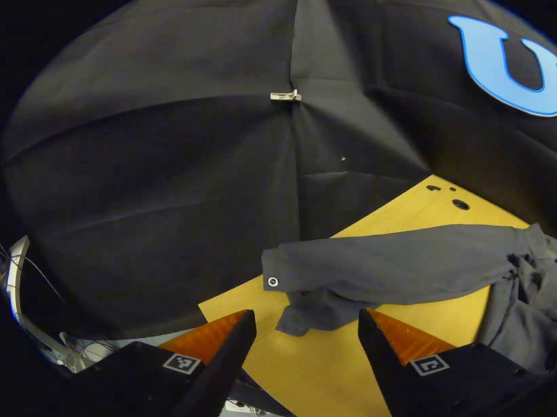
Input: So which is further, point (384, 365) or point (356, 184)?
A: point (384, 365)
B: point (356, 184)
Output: B: point (356, 184)
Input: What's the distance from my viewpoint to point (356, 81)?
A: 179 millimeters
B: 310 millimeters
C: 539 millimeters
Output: C: 539 millimeters
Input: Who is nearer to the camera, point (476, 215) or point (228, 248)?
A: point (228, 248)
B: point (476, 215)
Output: B: point (476, 215)
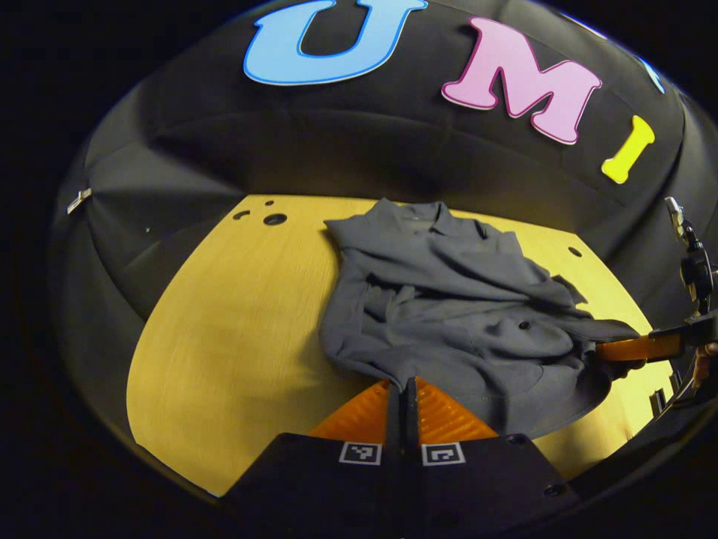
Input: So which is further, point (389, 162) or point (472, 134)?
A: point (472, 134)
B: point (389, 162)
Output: B: point (389, 162)
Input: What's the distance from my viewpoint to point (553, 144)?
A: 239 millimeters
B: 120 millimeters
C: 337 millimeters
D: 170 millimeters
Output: C: 337 millimeters
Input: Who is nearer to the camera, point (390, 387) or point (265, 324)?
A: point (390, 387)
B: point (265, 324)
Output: A: point (390, 387)
